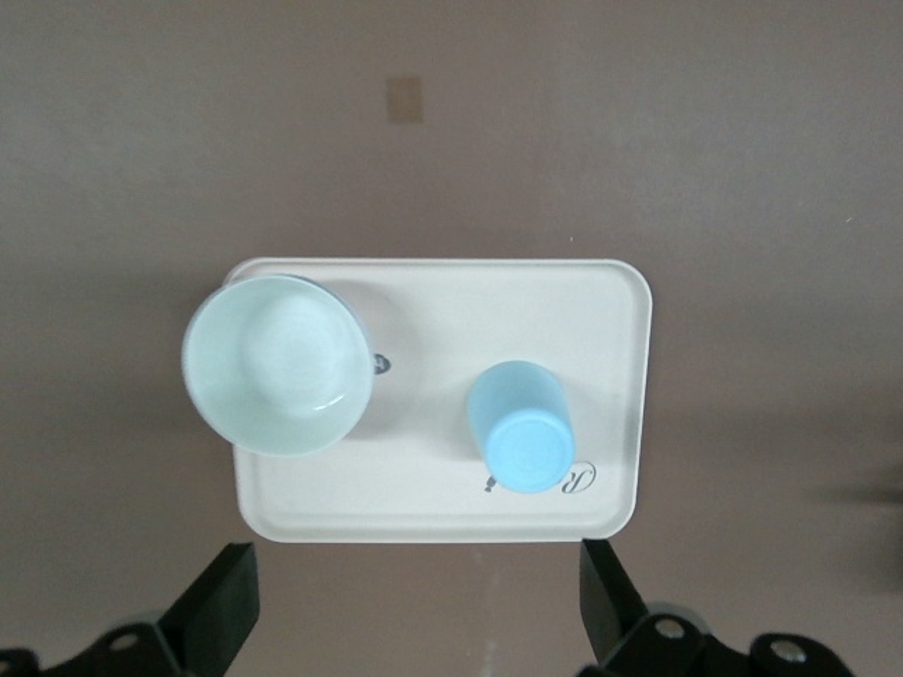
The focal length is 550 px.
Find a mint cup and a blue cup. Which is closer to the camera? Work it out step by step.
Mint cup: pixel (277, 356), depth: about 38.5 cm
Blue cup: pixel (518, 415), depth: about 33.4 cm
Depths: 33.4 < 38.5
Answer: blue cup
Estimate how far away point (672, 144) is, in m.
0.38
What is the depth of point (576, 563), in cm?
44.6
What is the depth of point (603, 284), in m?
0.39
